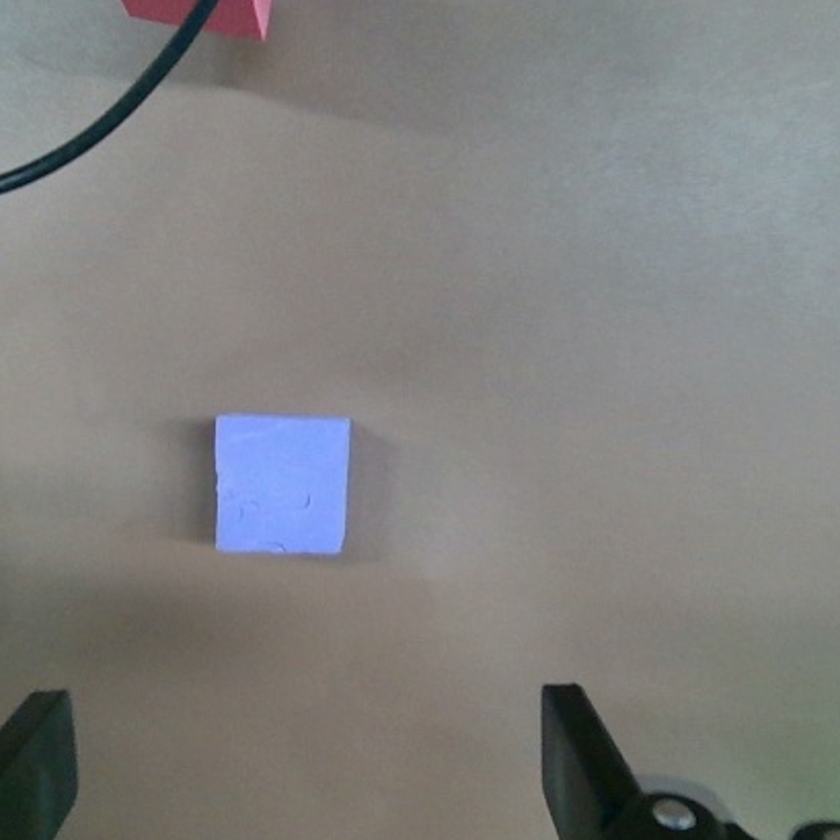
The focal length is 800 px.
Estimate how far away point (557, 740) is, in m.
0.136
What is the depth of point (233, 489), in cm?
36.1
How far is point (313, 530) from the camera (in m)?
0.367
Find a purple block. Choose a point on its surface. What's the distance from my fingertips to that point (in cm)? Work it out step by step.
Where the fingertips would meet: pixel (312, 697), depth ≈ 16.4 cm
Purple block: pixel (280, 485), depth ≈ 36.1 cm
Ahead = object depth - fingertip depth = 36.1 - 16.4 = 19.7 cm
Right of the fingertips ≈ -2.7 cm
Down from the fingertips ≈ -2.4 cm
Straight-line distance = sqrt(ahead^2 + right^2 + down^2) = sqrt(19.7^2 + (-2.7)^2 + (-2.4)^2) = 20.0 cm
